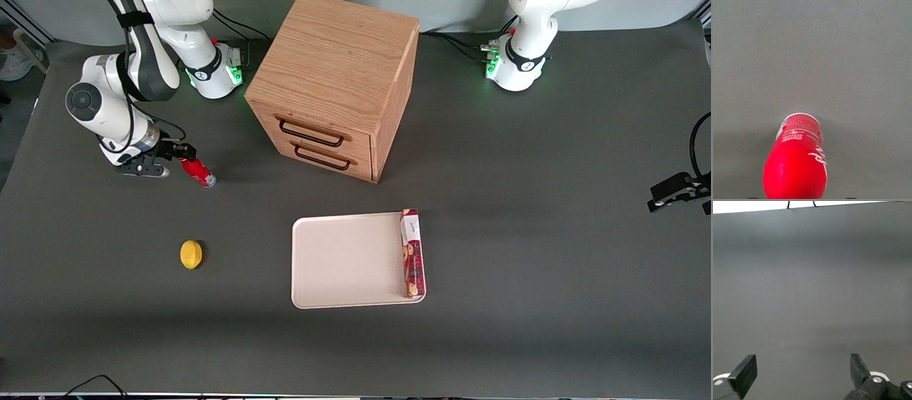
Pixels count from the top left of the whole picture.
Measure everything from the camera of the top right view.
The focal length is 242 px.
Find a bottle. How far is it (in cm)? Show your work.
Position in the image: (795, 169)
Opposite edges: (764, 191), (823, 193)
Apparent span = √((823 − 764)² + (193 − 191)²) = 59 px
True span ≈ 3.9 cm
Depth = focal length × true span ÷ apparent span = 242 × 3.9 ÷ 59 = 16.0 cm
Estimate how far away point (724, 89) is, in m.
0.27
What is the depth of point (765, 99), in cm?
27.8
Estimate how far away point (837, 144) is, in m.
0.30
